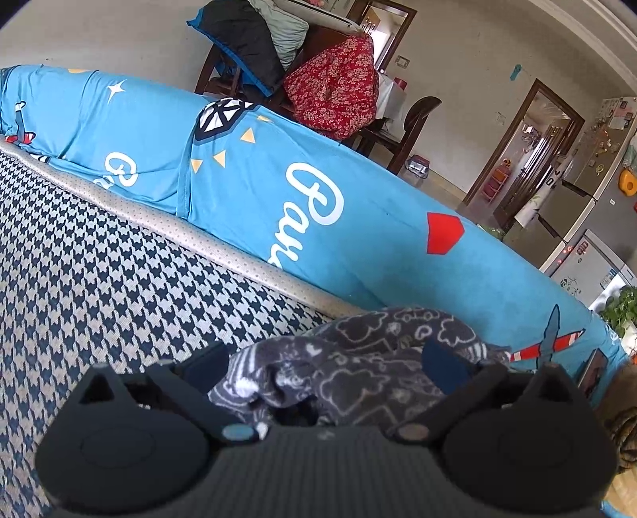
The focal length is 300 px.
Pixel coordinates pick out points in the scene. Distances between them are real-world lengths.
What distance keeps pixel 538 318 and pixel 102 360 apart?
596 mm

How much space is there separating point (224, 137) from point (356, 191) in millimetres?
180

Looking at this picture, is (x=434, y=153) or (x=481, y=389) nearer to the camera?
(x=481, y=389)

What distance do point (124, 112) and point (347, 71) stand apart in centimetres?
97.7

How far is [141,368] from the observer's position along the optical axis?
0.227 metres

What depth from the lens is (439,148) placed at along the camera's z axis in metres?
3.359

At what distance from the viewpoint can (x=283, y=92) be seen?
1.152m

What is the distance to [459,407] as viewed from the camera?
0.066m

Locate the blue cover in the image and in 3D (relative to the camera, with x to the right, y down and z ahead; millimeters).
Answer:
[239,191], at (-107, -104, 351)

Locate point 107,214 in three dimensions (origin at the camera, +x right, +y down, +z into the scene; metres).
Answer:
(-0.309, -0.086, 0.332)

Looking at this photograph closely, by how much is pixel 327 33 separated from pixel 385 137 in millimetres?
978

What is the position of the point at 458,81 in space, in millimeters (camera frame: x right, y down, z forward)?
(1633, -2387, 2813)

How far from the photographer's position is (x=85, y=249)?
27.6cm

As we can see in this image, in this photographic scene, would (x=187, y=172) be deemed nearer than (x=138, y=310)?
No

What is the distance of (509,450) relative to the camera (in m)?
0.045

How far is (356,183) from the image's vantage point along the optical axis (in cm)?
34.9

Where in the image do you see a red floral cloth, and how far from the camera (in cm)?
(331,80), 101.3 cm

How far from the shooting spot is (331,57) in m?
0.987

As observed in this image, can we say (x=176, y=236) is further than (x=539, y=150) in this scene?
No
